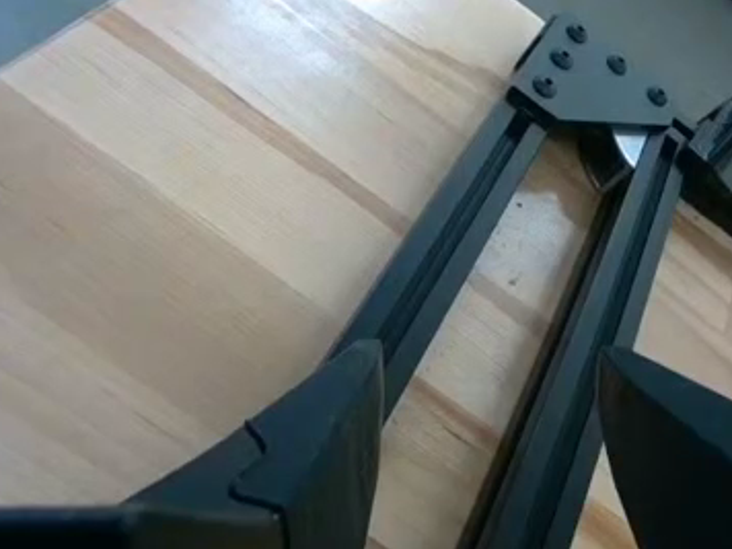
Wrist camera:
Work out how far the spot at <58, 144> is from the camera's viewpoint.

around 8.2 inches

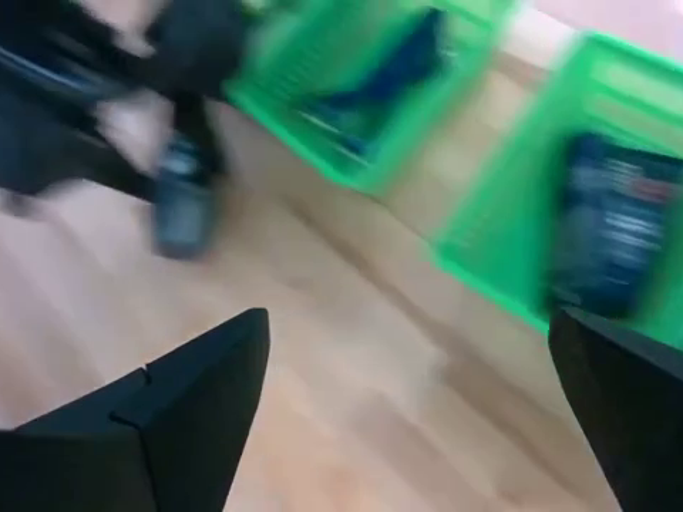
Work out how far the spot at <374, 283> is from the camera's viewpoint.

around 11.7 inches

